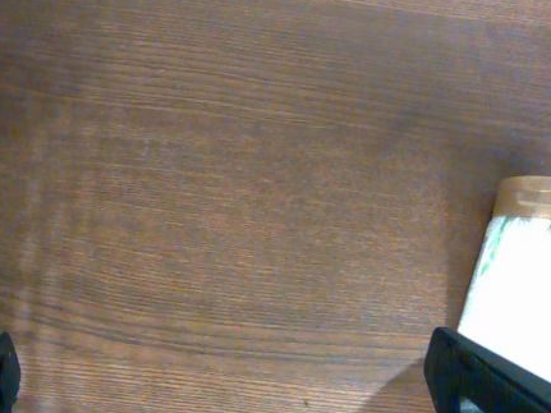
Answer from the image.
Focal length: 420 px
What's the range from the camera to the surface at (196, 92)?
Around 11.9 inches.
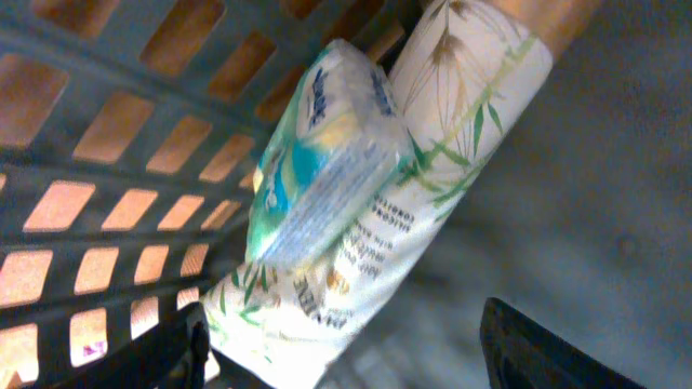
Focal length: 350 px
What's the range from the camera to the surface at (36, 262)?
Around 4.8 inches.
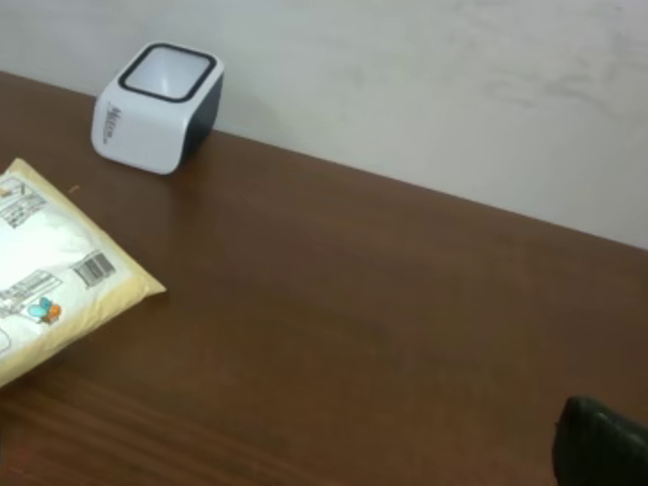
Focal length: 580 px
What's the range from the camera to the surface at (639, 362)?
Around 17.7 inches.
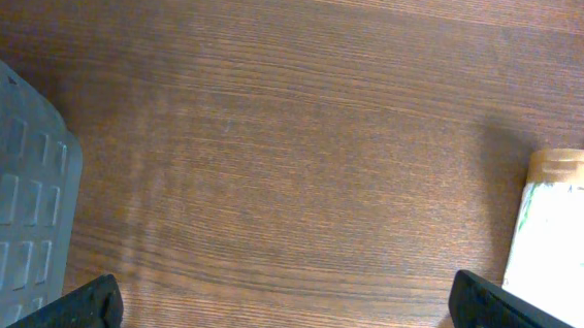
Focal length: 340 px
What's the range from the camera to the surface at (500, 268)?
Around 11.1 inches.
